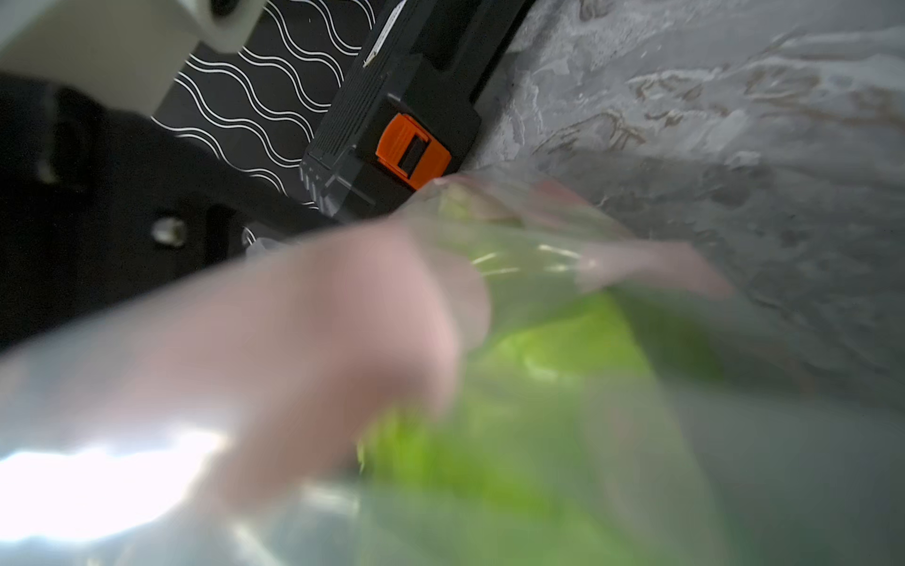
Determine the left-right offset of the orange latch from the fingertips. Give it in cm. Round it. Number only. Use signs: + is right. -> -2
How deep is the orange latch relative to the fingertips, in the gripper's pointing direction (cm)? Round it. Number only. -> 17
